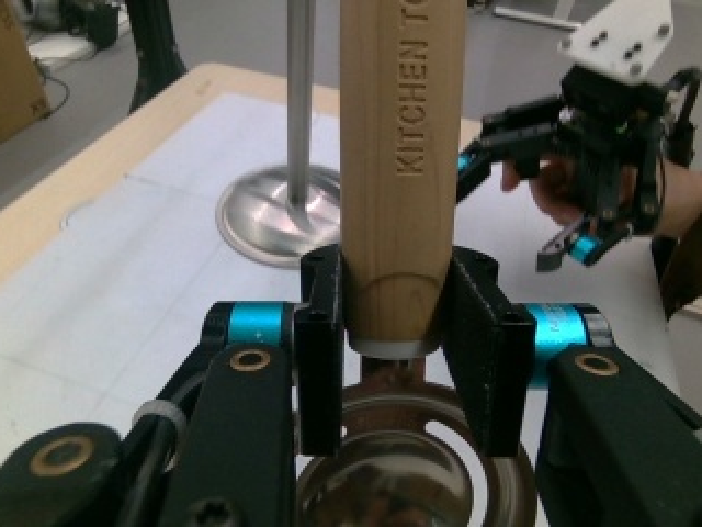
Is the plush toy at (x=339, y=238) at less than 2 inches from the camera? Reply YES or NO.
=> Plush toy not found.
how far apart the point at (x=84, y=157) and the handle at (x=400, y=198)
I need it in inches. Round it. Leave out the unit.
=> 21
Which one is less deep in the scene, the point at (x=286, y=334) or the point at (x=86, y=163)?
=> point at (x=286, y=334)
